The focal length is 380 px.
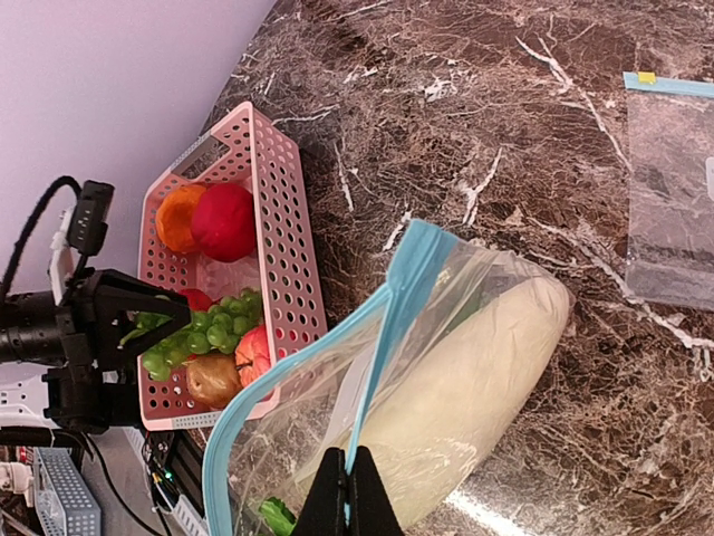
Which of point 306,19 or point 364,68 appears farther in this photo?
point 306,19

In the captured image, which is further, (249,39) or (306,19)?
(249,39)

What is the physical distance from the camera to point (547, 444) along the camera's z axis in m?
0.212

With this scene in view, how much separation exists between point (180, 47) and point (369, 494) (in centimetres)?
67.9

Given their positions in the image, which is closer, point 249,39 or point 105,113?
point 105,113

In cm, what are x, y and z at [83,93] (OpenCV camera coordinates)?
(-40.0, -26.5, 44.2)

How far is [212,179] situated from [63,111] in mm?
294

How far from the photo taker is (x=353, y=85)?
38.8 cm

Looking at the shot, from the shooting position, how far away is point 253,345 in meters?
0.292

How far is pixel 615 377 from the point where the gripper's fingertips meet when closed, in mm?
201

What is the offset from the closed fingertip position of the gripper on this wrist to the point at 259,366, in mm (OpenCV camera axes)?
(-68, 24, 190)

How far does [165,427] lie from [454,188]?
333mm

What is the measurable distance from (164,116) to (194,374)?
17.71 inches

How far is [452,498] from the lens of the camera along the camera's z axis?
23.7 centimetres

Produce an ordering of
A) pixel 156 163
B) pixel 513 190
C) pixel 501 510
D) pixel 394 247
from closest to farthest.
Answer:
pixel 501 510 → pixel 513 190 → pixel 394 247 → pixel 156 163

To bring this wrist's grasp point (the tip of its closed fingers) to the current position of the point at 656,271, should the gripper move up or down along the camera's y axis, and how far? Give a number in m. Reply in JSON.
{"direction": "up", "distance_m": 0.050}

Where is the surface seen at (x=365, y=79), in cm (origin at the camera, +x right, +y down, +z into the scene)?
(2.0, -20.4, 38.0)

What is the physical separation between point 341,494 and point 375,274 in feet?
0.824

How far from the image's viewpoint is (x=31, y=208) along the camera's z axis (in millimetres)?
443

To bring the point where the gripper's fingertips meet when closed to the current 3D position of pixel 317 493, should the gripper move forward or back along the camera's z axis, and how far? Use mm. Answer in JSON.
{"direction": "back", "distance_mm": 24}

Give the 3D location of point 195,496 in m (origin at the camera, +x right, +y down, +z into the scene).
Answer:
(-0.185, 0.279, 0.386)

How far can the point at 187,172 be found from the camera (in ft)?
1.368

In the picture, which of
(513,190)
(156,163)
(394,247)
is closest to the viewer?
(513,190)

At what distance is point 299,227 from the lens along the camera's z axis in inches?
13.68

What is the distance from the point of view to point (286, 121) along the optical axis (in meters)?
0.439

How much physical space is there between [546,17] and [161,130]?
22.57 inches

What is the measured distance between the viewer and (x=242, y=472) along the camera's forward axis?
335 mm
